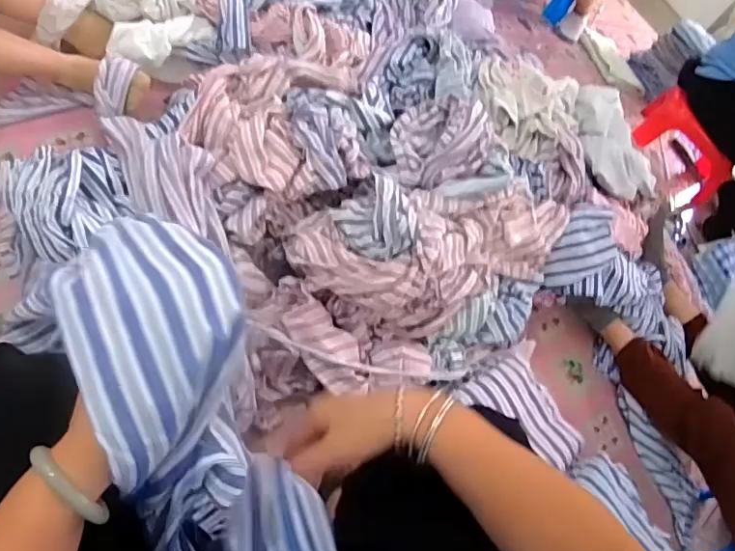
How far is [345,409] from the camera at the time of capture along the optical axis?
45.1 cm

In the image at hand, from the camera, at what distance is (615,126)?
4.416 ft

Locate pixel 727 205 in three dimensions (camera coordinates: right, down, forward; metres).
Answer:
(1.399, -0.294, 1.958)

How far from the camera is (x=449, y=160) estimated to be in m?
1.003

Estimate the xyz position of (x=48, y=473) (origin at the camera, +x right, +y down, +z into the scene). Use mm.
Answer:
(-196, 123, 315)

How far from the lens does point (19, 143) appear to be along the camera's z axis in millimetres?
954

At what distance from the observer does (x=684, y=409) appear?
1082 millimetres

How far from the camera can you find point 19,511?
294 mm

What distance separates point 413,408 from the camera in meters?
0.445

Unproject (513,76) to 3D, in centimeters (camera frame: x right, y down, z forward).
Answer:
(33.6, -43.7, 123.4)

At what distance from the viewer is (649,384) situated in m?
1.144

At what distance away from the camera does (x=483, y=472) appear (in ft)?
1.353
